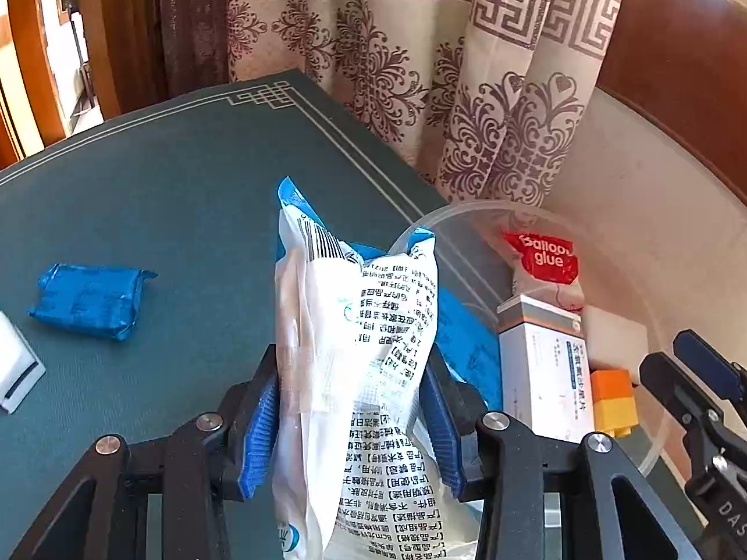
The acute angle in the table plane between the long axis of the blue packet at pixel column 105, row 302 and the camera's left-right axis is 4°.
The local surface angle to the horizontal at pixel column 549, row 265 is 4°.
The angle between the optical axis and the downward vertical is 37°.
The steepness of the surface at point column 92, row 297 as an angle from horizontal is 4°.
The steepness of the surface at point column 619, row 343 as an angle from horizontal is 6°.
